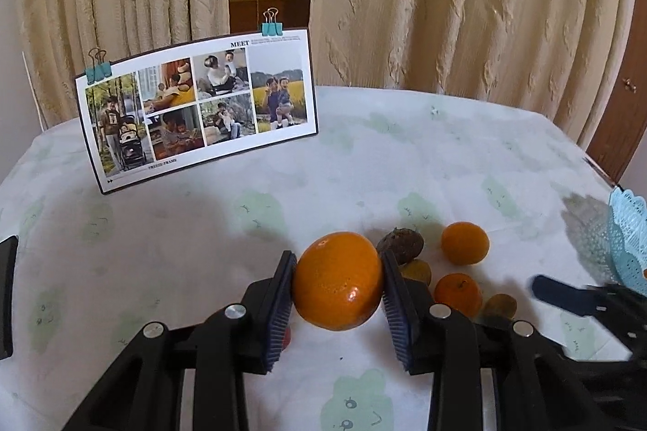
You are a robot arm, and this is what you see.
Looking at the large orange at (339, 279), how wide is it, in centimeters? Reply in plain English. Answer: The real width of the large orange at (339, 279) is roughly 3.3cm.
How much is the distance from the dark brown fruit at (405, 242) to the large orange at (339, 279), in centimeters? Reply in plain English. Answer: A straight line from the dark brown fruit at (405, 242) to the large orange at (339, 279) would be 12.6cm long.
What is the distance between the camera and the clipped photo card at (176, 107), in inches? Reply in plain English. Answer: The range from the camera to the clipped photo card at (176, 107) is 10.6in.
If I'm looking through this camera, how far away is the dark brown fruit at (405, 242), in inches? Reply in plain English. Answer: In camera coordinates, the dark brown fruit at (405, 242) has a depth of 8.2in.
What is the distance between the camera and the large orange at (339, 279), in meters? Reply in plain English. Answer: Seen from the camera, the large orange at (339, 279) lies at a depth of 0.095m.
